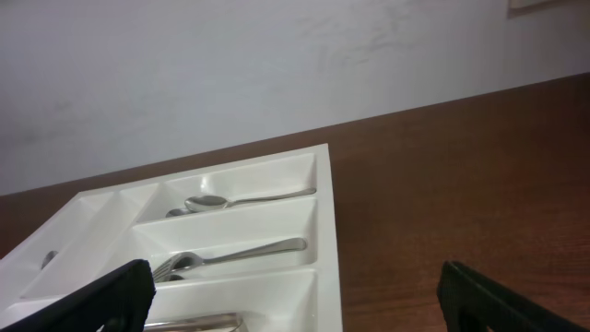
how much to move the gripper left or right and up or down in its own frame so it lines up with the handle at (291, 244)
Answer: left by 0.002 meters; down by 0.162 meters
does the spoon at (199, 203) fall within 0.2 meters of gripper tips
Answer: no
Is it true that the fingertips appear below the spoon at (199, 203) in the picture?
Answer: yes
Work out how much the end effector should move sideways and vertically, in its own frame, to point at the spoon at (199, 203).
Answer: left by 0.143 meters; down by 0.171 meters
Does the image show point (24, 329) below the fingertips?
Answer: yes
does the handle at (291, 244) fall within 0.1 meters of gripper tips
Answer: no
